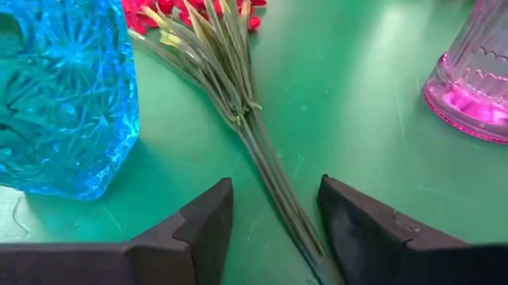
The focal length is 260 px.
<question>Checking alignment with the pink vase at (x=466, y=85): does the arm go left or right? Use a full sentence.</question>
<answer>The pink vase at (x=466, y=85) lies to the gripper's right.</answer>
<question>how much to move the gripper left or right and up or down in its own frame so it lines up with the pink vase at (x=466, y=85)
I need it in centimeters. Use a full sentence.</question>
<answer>The alignment correction needed for the pink vase at (x=466, y=85) in gripper coordinates is 9.2 centimeters right and 4.0 centimeters up.</answer>
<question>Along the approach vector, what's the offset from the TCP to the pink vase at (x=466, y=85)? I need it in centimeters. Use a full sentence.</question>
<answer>In the gripper's forward direction, the gap from the tips to the pink vase at (x=466, y=85) measures 3.0 centimeters.</answer>
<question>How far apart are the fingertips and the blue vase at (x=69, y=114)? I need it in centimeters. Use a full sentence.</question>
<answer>The gap between the jaw tips and the blue vase at (x=69, y=114) is about 8.1 centimeters.</answer>
